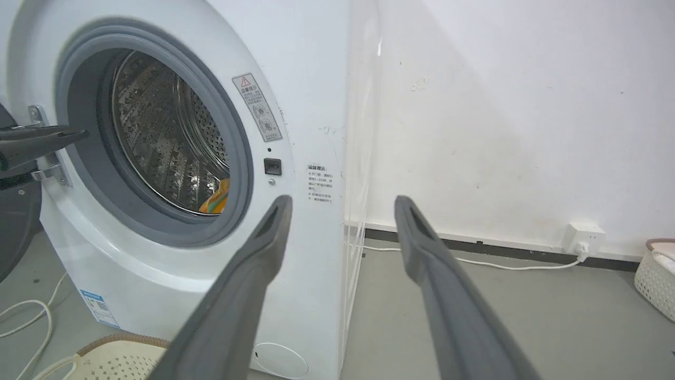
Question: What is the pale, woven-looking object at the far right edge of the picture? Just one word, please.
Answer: Basket

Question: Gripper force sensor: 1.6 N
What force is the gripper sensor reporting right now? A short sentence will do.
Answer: The gripper force sensor reads 1.6 N.

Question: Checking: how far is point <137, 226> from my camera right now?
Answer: Around 44.8 cm.

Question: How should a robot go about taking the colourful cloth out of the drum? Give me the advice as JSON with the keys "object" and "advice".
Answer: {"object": "colourful cloth in the drum", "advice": "Reach in through the round opening without hitting the rim or the door, pinch the cloth gently, and draw it out slowly so it doesn't snag."}

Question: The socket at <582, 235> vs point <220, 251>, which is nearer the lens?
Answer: Point <220, 251> is nearer.

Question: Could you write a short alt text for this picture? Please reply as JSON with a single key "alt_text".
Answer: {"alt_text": "A gripper in front of a white front-loading washing machine with its door open, beside a white wall and a grey floor."}

